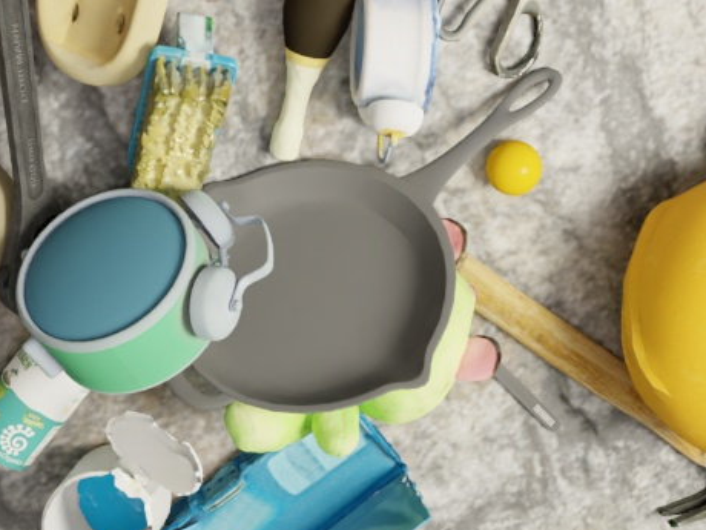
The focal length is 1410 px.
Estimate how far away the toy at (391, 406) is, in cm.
98.1
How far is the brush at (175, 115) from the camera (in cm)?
92.8
